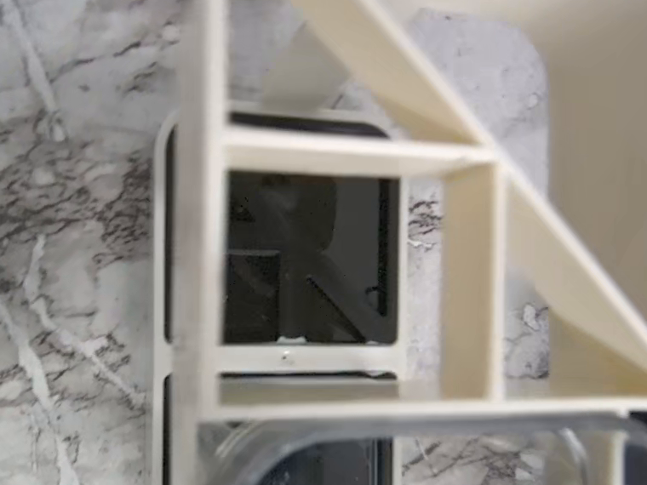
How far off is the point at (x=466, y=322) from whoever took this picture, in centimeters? 9.3 centimeters.
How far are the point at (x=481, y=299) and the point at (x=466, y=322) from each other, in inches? 0.2 inches.
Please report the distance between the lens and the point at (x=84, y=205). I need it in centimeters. 16.8 centimeters.
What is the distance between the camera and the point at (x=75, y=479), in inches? 6.3 inches.
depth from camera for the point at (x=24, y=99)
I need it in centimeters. 16.4 centimeters.
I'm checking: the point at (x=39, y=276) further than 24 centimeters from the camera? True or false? False.
